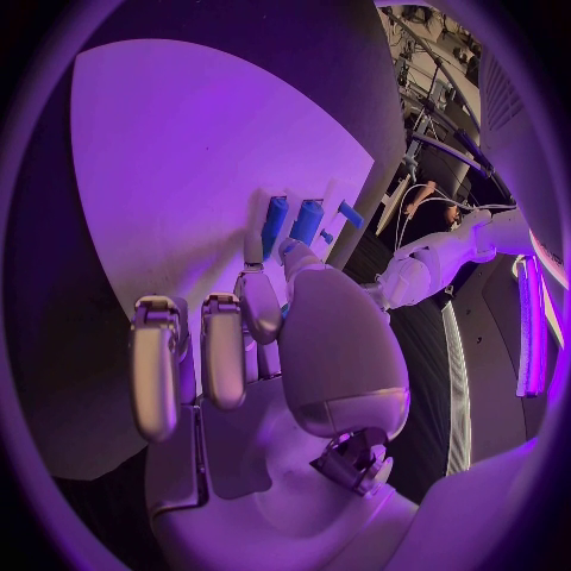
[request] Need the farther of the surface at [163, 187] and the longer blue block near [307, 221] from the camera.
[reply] longer blue block near [307, 221]
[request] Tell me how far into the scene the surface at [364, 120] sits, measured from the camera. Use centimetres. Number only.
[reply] 16.0
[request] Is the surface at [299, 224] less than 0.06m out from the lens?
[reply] no
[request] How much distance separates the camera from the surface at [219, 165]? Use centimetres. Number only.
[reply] 8.2
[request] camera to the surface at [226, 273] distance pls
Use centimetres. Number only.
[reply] 14.5
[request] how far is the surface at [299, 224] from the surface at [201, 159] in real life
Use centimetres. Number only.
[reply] 9.8
